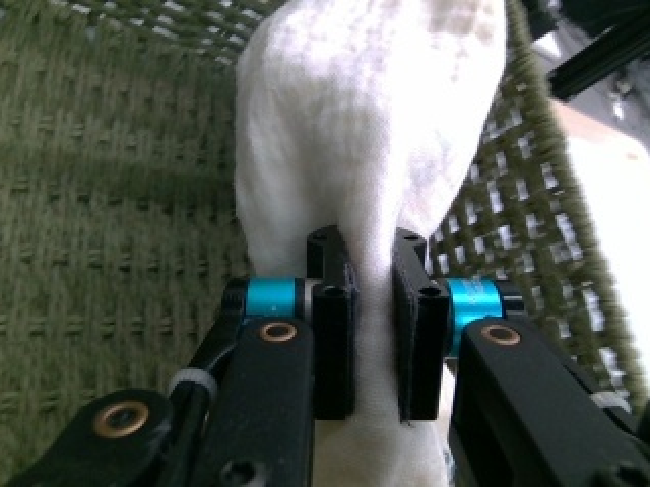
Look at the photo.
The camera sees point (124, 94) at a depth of 19.4 centimetres.
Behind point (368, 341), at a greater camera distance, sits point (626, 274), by 34.4 centimetres.
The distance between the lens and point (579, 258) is 14.3 centimetres.
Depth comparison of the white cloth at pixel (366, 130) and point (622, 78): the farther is point (622, 78).
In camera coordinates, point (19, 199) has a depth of 15.7 centimetres.
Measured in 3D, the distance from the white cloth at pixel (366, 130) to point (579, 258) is 9.0 centimetres.
